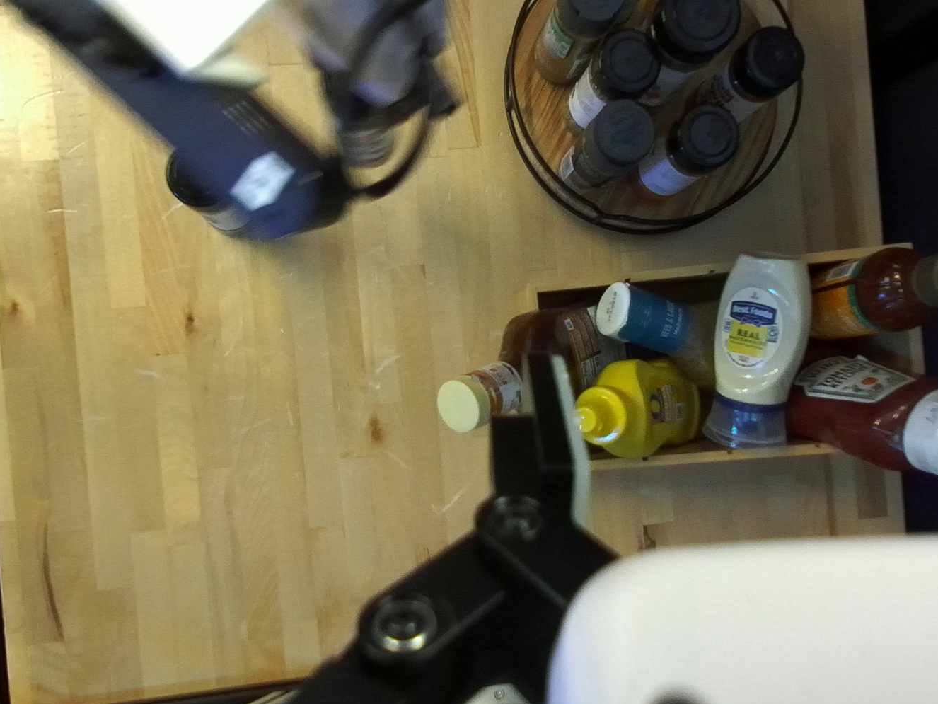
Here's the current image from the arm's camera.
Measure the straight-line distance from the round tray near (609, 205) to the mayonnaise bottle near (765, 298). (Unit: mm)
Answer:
162 mm.
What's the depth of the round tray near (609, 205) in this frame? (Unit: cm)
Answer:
61.3 cm.
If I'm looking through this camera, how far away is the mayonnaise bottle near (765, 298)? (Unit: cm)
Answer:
50.8 cm.
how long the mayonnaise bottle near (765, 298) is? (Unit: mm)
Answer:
138 mm.
